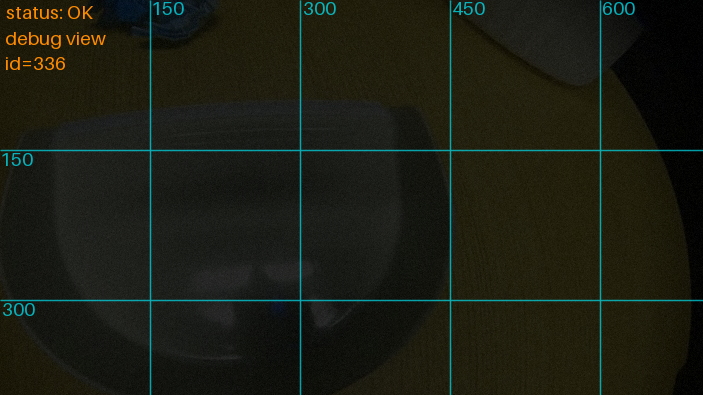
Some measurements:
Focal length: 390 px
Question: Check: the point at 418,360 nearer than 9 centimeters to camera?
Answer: no

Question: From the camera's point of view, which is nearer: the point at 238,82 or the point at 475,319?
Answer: point at 475,319

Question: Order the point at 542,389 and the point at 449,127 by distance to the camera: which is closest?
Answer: point at 542,389

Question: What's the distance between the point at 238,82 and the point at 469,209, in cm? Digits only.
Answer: 15.8

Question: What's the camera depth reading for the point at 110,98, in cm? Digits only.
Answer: 19.3

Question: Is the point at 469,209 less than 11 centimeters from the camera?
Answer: no

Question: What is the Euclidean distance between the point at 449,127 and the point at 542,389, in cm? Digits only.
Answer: 18.8

